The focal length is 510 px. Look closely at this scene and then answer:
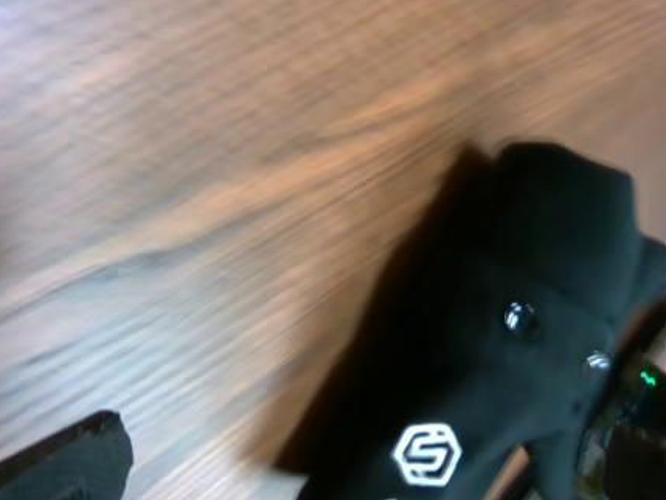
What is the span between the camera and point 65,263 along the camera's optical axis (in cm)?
11.9

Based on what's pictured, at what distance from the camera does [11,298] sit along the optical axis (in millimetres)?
114

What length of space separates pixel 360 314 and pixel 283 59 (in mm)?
99

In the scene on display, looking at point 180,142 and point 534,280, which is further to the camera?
point 534,280

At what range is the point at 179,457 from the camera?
163mm

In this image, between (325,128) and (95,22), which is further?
(325,128)

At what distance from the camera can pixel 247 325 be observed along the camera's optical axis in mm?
160

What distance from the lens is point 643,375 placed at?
44.8 cm

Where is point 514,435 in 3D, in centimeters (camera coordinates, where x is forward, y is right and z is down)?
(17.9, 6.7, 6.8)

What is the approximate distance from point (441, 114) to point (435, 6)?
36 millimetres

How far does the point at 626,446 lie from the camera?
8.5cm

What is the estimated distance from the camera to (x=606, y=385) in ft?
1.48

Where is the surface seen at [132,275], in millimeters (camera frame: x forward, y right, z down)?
(130, -50, 7)

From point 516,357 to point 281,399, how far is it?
85 millimetres

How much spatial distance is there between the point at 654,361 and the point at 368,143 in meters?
0.48

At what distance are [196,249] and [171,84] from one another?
43 millimetres

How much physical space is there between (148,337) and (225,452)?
60mm

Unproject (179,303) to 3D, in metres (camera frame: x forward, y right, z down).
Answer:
(0.142, -0.042, 0.015)

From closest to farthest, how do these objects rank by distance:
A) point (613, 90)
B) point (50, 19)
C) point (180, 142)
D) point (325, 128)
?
point (50, 19) → point (180, 142) → point (325, 128) → point (613, 90)

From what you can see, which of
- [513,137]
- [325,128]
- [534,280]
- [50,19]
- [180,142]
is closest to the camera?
[50,19]

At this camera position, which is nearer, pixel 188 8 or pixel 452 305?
pixel 188 8

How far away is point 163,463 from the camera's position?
0.16m

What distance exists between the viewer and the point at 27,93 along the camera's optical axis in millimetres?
102
